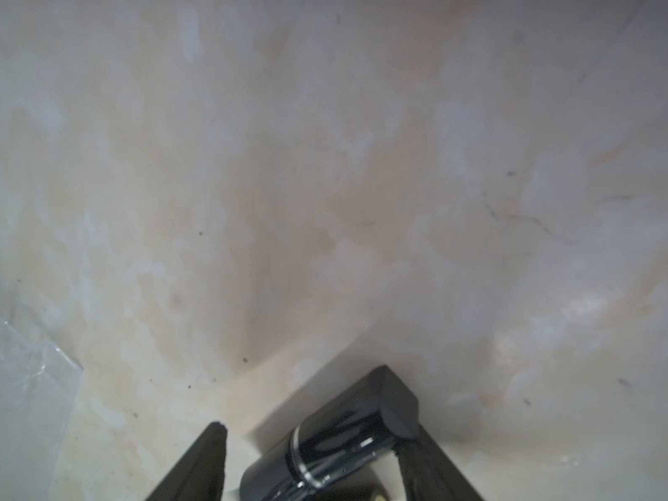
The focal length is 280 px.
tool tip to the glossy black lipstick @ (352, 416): 2 centimetres.
